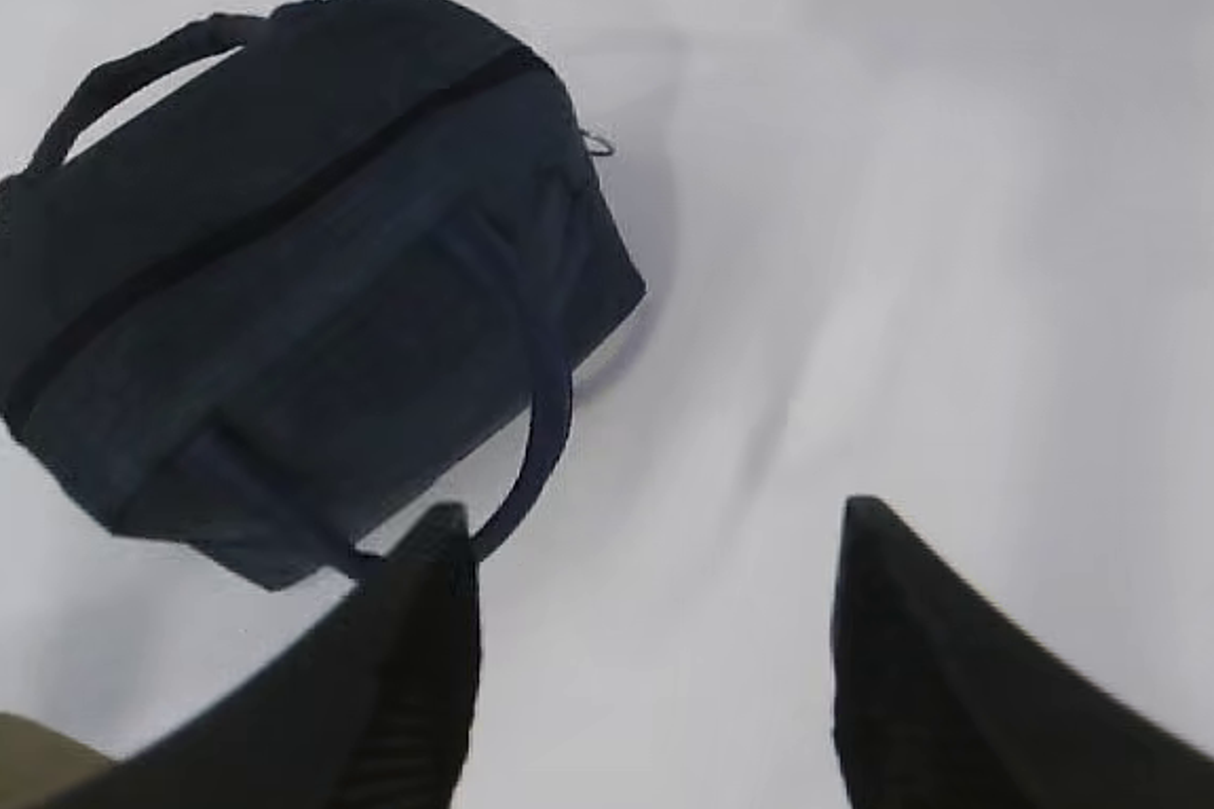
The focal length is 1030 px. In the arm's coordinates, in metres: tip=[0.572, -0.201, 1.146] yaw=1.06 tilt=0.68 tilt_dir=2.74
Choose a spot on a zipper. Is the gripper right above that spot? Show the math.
Zipper: at (254, 235)
Spot straight below the gripper: (708, 608)
Gap right in the picture ≈ -0.145 m
Gap up in the picture ≈ 0.122 m
Picture right, in the arm's axes = (cos(yaw), sin(yaw)) = (cos(1.06), sin(1.06)) = (0.489, 0.872)
Picture up, in the arm's axes = (-sin(yaw), cos(yaw)) = (-0.872, 0.489)
Move = gap right × picture right + gap up × picture up = -0.145 × (0.489, 0.872) + 0.122 × (-0.872, 0.489) = (-0.177, -0.067) m
New position = tip + move = (0.572, -0.201) + (-0.177, -0.067) = (0.395, -0.268) m
Distance to move = √((-0.177)² + (-0.067)²) = 0.189 m
Lined up (within 0.02 m)? 0.189 ≥ 0.02, so no
